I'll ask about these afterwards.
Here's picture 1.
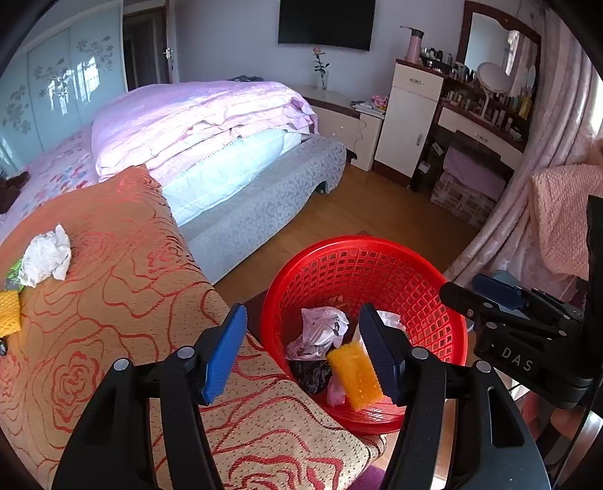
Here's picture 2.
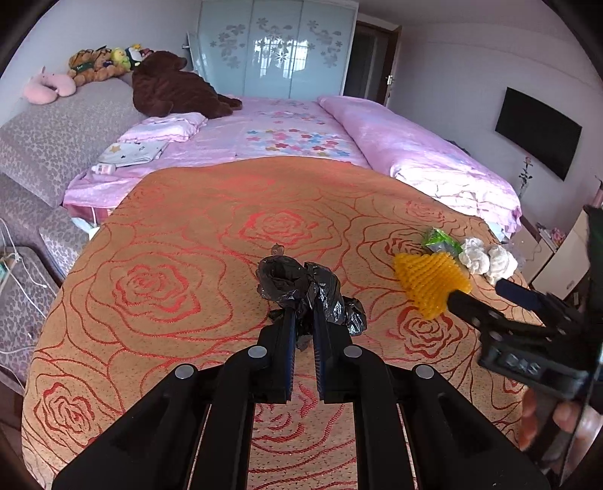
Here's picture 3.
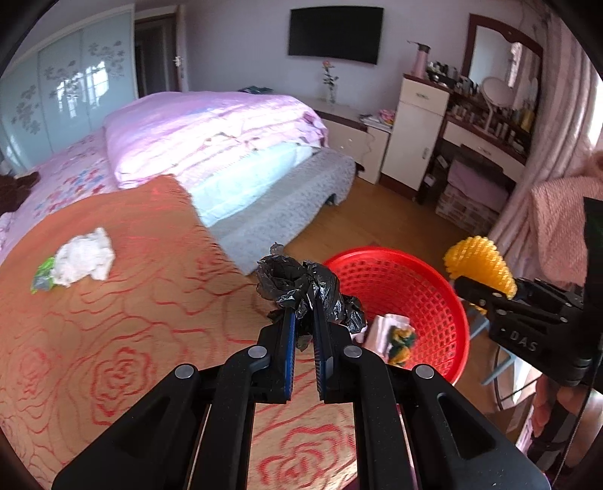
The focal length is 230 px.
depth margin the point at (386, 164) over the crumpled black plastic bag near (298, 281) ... 126 cm
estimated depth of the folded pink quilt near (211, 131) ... 61 cm
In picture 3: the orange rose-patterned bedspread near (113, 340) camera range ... 14 cm
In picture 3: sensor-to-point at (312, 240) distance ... 108 cm
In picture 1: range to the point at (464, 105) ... 89 cm
